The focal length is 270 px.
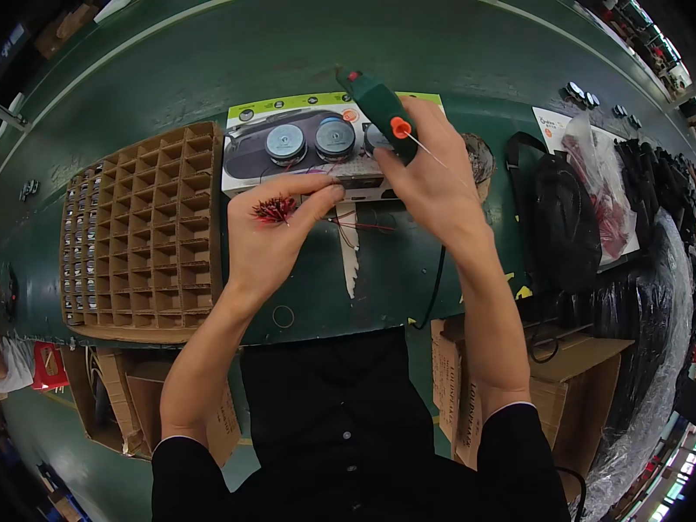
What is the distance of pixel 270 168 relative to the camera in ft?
0.922

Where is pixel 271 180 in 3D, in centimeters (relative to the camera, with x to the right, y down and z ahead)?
(-6.5, -6.8, 21.4)

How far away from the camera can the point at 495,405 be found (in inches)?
10.80

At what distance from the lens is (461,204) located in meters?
0.200

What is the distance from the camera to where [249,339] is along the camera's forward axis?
0.366 meters

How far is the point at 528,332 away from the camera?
67.0 cm

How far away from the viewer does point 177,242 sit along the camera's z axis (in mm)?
329

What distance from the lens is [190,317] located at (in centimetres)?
32.9

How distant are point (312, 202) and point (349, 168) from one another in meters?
0.092

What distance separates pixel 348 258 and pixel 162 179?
0.338 metres

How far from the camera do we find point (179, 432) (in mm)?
241

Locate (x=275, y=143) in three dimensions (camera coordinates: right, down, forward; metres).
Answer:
(-0.079, -0.128, 0.263)

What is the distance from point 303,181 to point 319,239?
0.179 m

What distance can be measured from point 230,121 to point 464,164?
284mm

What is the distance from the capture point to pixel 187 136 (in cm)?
34.0

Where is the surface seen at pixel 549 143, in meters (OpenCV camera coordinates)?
(0.448, -0.261, 0.422)
